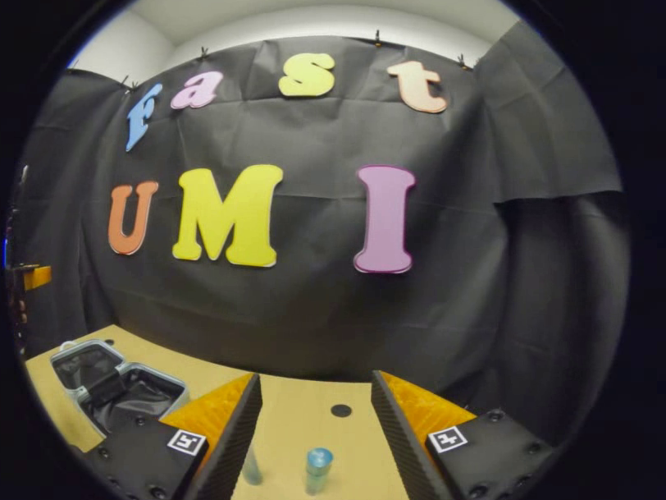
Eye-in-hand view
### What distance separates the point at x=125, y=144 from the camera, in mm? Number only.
617

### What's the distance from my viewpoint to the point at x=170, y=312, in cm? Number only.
69.5

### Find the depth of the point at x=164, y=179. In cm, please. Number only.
67.1

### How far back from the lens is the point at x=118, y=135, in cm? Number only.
60.2

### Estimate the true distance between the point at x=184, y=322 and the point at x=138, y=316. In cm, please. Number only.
16.5

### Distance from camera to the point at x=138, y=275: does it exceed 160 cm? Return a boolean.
false

